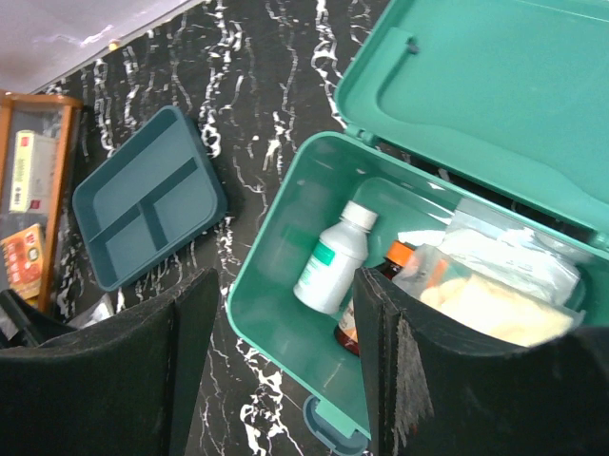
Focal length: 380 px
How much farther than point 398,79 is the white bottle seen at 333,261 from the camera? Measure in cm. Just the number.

5.6

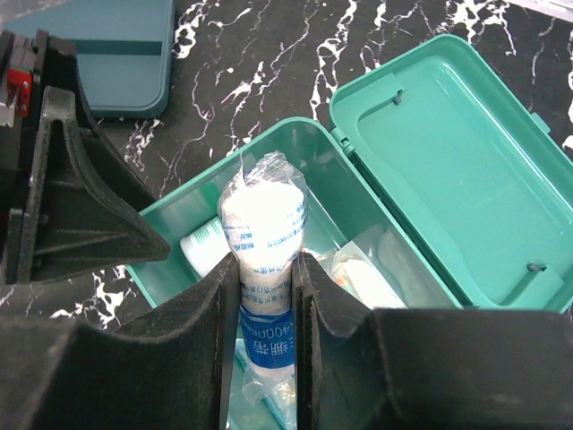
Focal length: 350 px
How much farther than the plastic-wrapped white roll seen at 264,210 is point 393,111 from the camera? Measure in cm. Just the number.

24.3

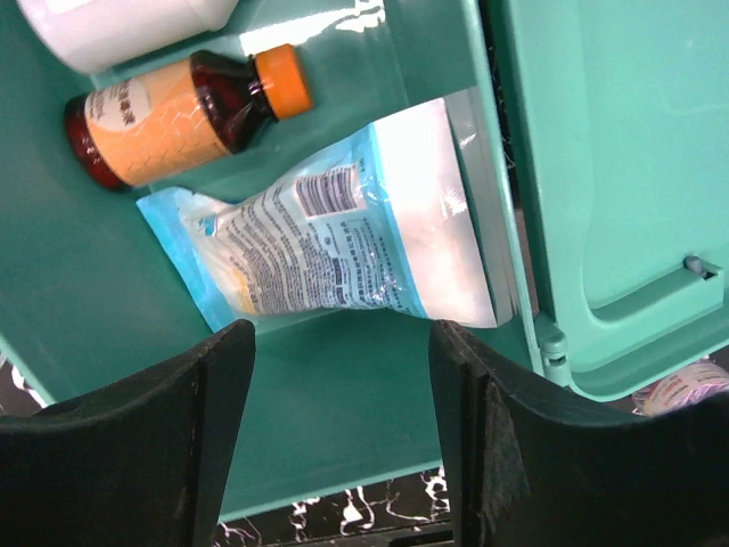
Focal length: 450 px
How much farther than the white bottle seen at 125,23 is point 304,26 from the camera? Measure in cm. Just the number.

3.9

